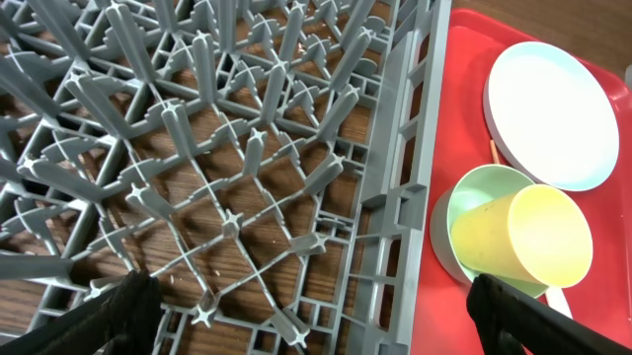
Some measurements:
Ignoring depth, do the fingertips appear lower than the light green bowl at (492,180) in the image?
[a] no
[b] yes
b
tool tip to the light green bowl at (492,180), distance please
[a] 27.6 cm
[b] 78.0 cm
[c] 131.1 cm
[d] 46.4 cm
a
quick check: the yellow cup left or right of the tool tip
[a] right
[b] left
a
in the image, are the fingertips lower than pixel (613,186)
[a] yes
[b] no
a
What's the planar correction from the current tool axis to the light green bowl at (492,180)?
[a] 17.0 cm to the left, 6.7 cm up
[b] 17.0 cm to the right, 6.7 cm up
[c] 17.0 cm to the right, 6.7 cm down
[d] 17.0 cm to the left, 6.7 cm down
c
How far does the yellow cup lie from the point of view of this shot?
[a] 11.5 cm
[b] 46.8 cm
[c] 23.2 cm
c
